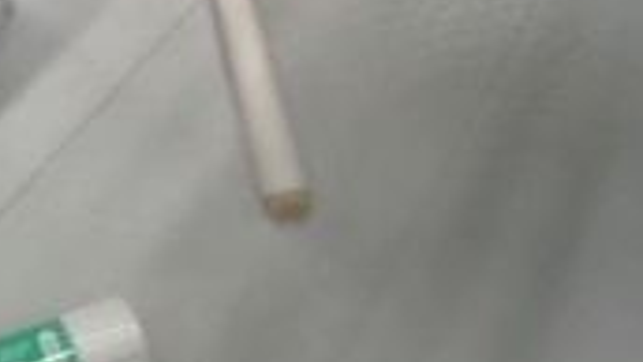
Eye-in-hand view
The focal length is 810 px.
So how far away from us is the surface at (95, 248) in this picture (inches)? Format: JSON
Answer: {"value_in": 7.9}
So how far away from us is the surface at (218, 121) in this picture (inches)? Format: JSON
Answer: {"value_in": 9.1}
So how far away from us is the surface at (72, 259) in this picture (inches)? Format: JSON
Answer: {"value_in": 7.8}
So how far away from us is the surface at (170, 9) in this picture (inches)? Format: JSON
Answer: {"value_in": 9.9}
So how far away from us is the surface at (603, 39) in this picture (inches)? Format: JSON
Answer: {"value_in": 11.2}
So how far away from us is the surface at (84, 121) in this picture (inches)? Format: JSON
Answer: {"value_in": 8.7}
